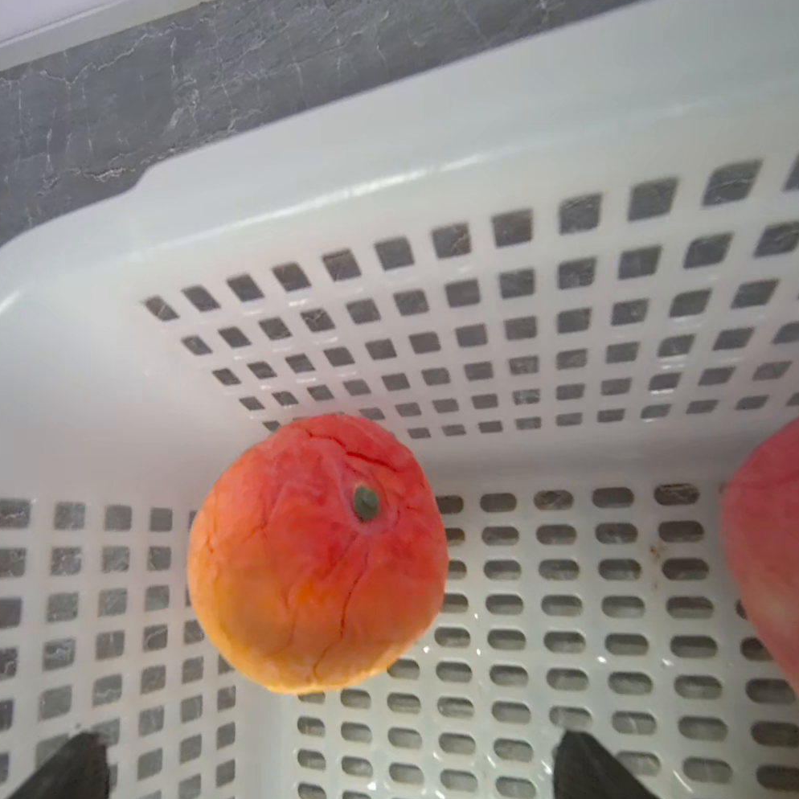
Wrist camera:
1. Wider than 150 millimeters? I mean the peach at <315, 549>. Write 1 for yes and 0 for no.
0
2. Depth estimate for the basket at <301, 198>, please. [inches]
Approx. 3.5 inches.
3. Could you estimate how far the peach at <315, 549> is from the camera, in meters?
Approx. 0.115 meters.
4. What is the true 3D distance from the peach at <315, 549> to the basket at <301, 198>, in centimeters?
Approx. 6.4 centimeters.
